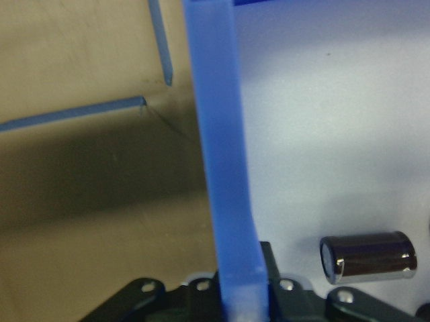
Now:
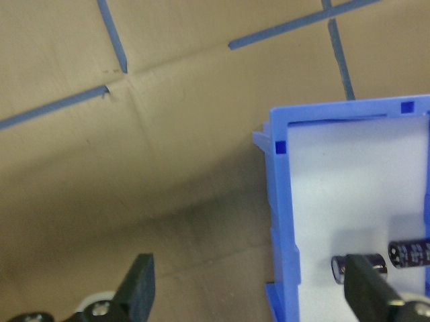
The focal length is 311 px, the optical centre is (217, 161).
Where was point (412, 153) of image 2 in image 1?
out of view
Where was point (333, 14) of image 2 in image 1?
out of view
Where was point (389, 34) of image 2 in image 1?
out of view
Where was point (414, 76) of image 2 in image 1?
out of view
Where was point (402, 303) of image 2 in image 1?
on the gripper
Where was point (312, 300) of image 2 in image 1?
out of view
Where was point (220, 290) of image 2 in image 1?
out of view
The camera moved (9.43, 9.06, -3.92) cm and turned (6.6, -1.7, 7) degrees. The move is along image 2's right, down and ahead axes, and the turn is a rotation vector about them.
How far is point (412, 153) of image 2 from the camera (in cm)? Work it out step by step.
Same point in image 1: out of view, so can't triangulate
Estimated depth ≈ 36.2 cm
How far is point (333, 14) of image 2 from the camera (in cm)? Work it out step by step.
Same point in image 1: out of view, so can't triangulate
Estimated depth ≈ 36.0 cm
